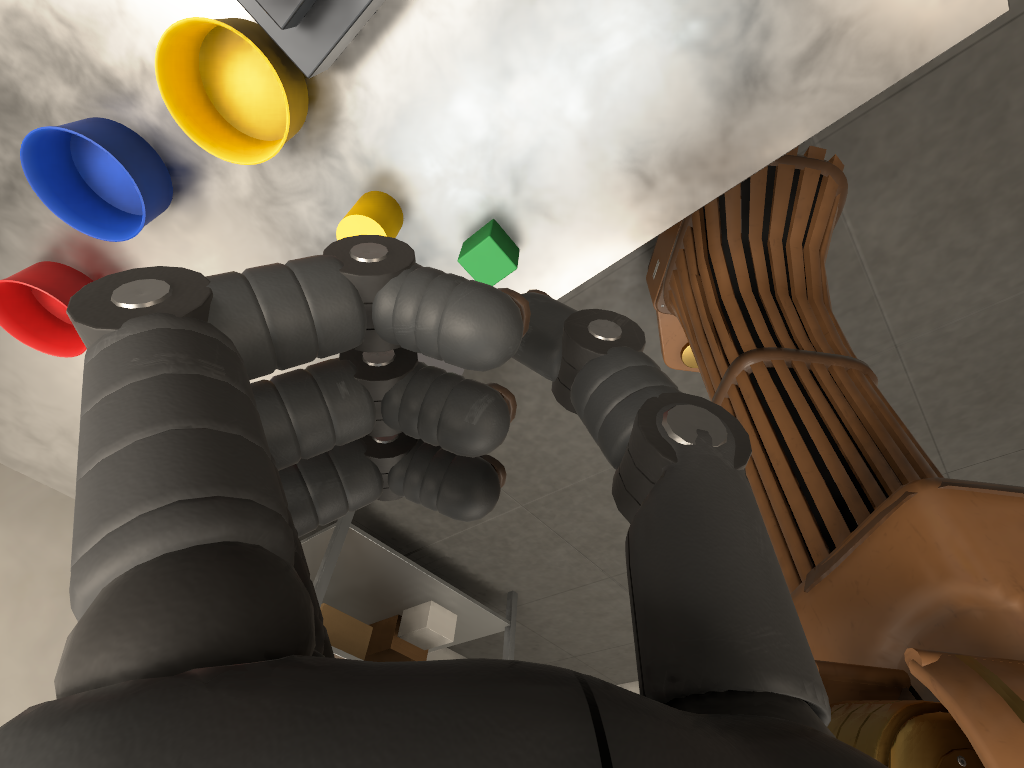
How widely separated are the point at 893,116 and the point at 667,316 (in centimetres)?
71.7

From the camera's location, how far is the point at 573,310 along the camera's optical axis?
0.123 metres

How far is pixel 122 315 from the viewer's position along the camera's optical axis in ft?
0.217

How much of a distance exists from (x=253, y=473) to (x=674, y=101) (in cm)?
55.5

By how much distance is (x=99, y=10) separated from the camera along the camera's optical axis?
471 mm

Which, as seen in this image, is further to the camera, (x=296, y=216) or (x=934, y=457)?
(x=934, y=457)

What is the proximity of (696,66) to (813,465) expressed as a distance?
1.767ft

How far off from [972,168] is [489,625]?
2.781 m

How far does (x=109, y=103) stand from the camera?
0.525 metres

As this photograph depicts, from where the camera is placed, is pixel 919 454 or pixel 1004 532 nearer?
pixel 1004 532

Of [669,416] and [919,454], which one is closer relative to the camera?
[669,416]

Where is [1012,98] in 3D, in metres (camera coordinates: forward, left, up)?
(1.185, -1.199, 0.684)

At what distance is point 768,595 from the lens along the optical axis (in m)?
0.067

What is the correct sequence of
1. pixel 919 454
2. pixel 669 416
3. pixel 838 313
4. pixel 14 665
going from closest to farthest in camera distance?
pixel 669 416
pixel 919 454
pixel 838 313
pixel 14 665

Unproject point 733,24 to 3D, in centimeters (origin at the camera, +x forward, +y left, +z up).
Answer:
(44.6, -20.0, 32.4)

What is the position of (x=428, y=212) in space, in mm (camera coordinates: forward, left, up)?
(579, 98, 201)

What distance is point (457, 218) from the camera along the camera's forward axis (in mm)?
581

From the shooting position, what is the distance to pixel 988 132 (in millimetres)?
1234

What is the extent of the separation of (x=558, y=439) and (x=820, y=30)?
1708 millimetres

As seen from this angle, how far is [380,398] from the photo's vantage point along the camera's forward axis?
0.100 m

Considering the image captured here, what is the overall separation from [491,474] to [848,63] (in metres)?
0.566

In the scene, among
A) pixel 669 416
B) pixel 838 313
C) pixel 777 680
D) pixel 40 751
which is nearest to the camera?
pixel 40 751

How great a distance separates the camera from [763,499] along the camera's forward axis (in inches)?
30.01
